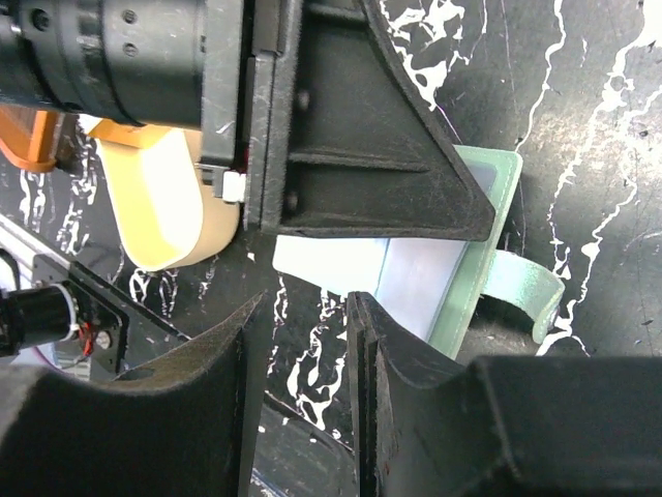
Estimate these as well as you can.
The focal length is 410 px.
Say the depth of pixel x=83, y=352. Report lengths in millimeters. I'd say 453 millimeters.
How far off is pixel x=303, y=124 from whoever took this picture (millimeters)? 123 millimeters.
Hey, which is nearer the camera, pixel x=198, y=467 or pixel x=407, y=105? Pretty sure it's pixel x=198, y=467.
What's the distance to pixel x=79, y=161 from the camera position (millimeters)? It's about 437 millimeters away.
